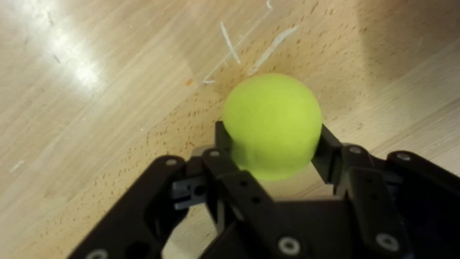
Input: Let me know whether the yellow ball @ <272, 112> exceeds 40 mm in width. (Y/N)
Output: Y
